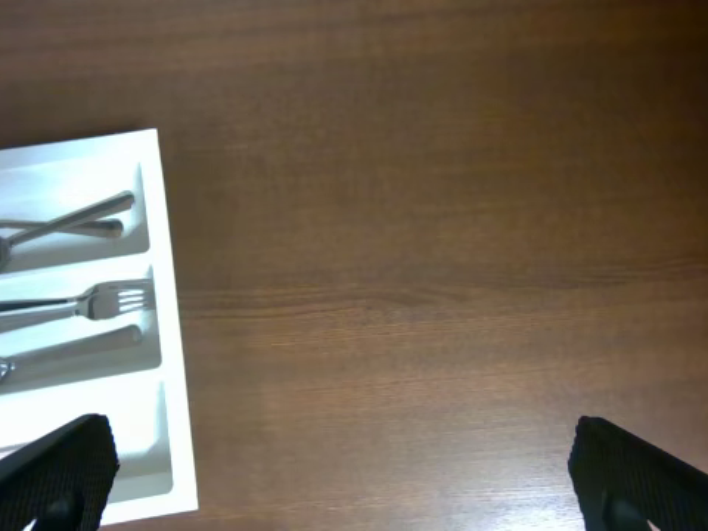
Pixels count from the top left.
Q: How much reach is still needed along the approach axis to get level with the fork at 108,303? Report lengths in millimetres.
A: ~322 mm
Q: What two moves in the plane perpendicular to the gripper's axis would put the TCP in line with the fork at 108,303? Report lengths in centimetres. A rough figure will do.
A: 22 cm to the left / 15 cm down
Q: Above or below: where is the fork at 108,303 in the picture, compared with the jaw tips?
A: above
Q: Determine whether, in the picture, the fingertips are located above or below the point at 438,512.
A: above
